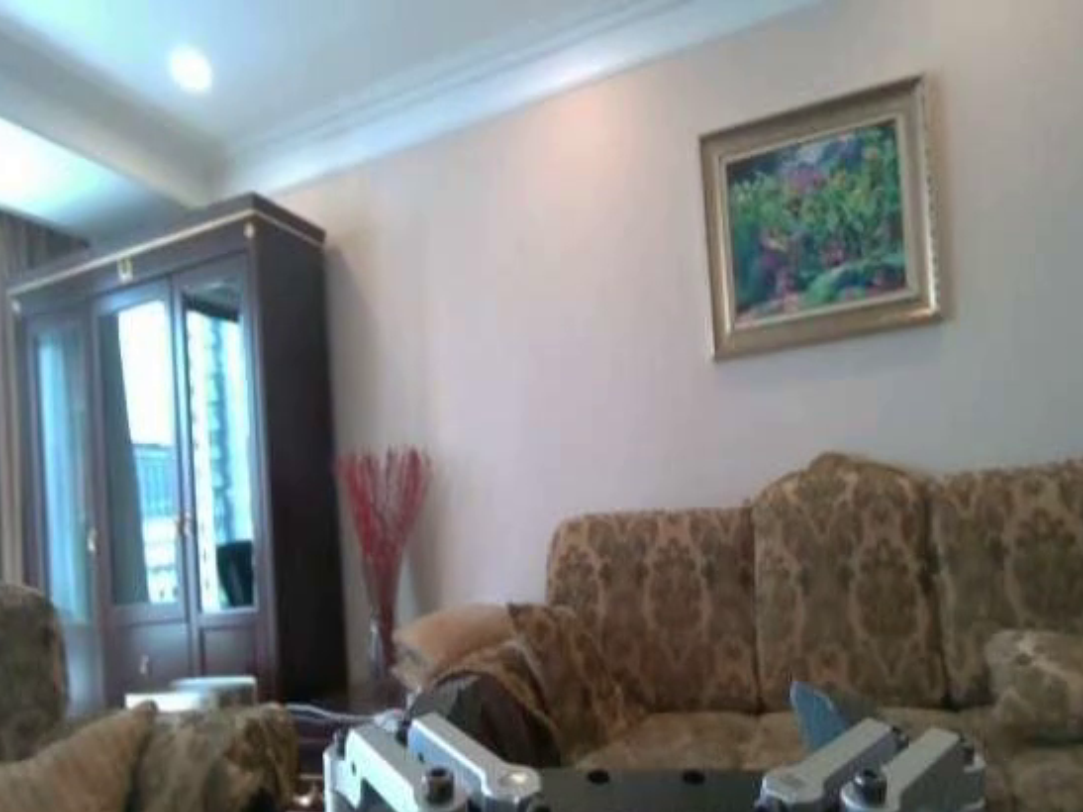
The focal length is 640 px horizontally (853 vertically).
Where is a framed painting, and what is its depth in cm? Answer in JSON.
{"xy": [822, 252], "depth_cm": 232.6}
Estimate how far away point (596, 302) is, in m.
2.602
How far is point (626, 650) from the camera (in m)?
2.158
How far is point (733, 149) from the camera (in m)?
2.409
